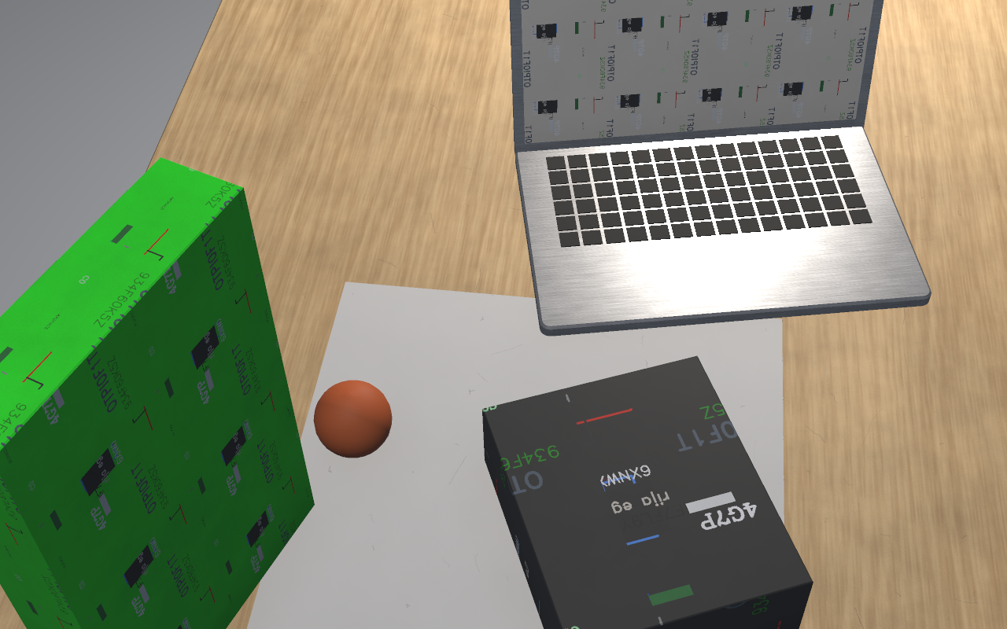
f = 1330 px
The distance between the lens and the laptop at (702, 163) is 45.9 inches.
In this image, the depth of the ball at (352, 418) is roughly 37.0 inches.
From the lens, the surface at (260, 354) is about 31.6 inches away.
